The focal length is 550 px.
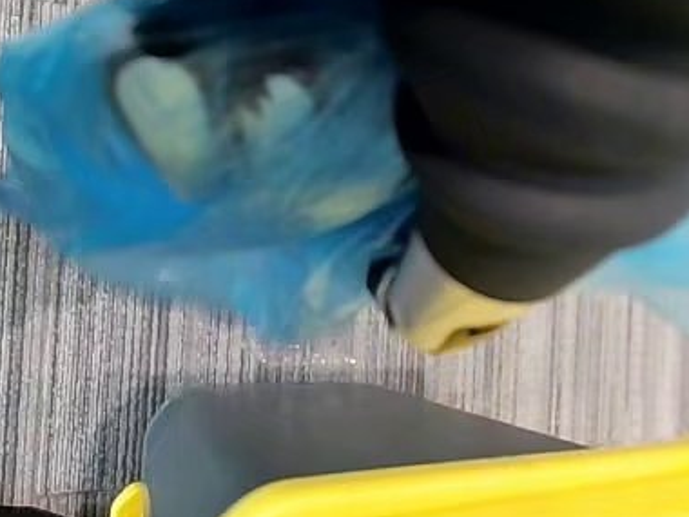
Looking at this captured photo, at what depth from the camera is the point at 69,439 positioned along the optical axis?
0.54 m

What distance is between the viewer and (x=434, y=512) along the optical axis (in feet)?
0.67

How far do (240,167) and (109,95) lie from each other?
0.03 meters

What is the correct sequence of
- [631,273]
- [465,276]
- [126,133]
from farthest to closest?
1. [631,273]
2. [126,133]
3. [465,276]

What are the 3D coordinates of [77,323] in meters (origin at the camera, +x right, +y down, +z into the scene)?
(-0.261, 0.064, 0.544)

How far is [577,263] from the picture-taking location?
0.07 meters

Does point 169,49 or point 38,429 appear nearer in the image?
point 169,49

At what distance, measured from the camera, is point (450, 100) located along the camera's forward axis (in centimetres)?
5.8

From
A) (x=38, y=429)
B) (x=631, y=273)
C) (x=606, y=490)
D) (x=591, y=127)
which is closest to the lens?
(x=591, y=127)

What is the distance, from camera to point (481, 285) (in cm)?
7.8

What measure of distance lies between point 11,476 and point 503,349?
22.38 inches

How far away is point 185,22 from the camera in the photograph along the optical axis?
9.0 cm

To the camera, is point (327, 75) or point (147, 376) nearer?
point (327, 75)

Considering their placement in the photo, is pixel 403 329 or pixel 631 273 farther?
pixel 631 273

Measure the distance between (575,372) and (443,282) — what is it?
2.548 ft

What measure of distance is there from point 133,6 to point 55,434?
549 millimetres

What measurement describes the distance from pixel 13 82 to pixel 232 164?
0.05m

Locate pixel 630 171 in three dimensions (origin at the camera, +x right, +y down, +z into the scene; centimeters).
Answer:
(2.9, -0.9, 5.6)

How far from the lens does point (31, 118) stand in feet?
0.37

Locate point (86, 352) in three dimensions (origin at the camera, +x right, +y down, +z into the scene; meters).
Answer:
(-0.254, 0.093, 0.546)

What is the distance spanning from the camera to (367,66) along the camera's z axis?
0.291 ft

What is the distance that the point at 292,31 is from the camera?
0.285 feet

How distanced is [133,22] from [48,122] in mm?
33
